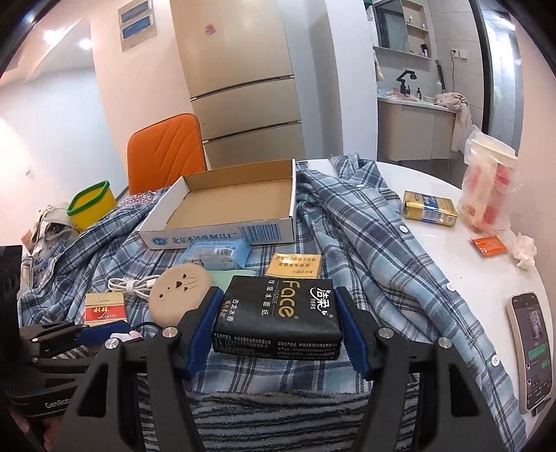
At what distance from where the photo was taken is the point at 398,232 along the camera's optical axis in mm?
235

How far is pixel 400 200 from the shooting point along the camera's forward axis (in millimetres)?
285

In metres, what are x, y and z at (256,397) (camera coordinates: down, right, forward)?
(0.112, -0.014, 0.115)

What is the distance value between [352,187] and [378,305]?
0.194 m

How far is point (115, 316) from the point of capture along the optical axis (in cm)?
17.3

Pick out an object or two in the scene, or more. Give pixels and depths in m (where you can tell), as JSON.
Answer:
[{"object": "bagged cup", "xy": [487, 184]}, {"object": "black tissue pack", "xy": [278, 323], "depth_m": 0.090}, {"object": "phone", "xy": [532, 351]}]

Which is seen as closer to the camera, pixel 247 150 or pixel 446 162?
pixel 247 150

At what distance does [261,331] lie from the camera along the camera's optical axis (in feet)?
0.285

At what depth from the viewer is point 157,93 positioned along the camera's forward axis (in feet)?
3.733

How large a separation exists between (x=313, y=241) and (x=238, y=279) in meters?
0.159

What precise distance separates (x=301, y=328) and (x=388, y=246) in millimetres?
149

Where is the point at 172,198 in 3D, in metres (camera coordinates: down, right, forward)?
(-0.071, -0.205, 0.378)

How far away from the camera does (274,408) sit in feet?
0.332

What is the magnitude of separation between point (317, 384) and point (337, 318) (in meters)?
0.088

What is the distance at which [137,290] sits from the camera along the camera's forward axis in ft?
0.731

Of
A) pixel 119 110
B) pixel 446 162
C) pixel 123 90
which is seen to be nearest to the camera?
pixel 123 90

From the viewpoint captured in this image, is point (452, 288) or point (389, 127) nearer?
point (452, 288)

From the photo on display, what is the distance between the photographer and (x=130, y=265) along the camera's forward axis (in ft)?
0.931
